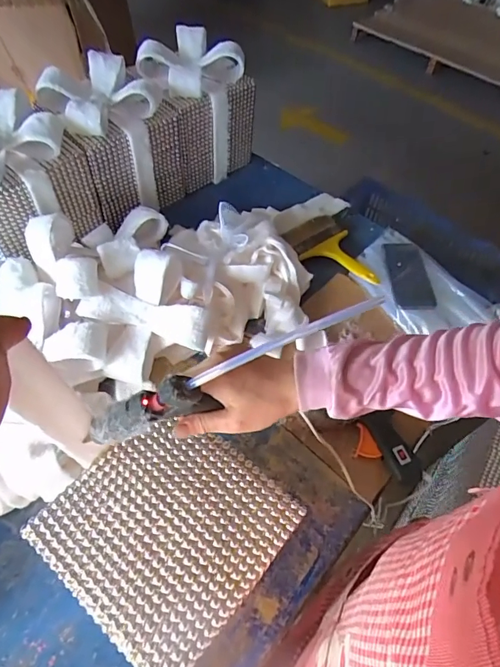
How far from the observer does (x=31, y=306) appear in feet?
2.237

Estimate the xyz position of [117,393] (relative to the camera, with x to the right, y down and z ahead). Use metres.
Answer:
(-0.213, 0.097, 0.708)

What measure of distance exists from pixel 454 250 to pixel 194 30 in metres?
1.042

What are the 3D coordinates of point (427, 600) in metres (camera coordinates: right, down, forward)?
(0.105, 0.158, 0.260)

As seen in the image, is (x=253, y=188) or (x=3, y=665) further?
(x=253, y=188)

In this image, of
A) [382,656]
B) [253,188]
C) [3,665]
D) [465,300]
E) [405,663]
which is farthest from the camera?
[253,188]

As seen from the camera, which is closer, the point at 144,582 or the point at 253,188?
the point at 144,582

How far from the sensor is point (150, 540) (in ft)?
1.372

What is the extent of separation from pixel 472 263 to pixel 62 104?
1.263 meters

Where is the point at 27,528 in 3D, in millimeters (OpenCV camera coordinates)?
(-214, 187, 423)

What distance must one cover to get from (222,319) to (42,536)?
43.3cm

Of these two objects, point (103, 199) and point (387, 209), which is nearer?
point (103, 199)

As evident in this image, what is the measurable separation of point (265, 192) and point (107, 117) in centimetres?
39.9

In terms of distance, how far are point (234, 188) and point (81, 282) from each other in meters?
0.521

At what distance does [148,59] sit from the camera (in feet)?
2.854

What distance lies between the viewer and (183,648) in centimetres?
37.9

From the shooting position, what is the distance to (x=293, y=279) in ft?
2.634

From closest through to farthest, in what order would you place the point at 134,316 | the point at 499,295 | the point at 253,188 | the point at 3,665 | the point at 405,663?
the point at 405,663 < the point at 3,665 < the point at 134,316 < the point at 253,188 < the point at 499,295

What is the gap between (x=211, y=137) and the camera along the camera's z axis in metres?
0.943

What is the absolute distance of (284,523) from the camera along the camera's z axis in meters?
0.439

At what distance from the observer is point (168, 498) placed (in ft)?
1.445

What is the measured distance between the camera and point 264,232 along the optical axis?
80.3cm

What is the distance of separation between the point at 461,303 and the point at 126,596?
719mm
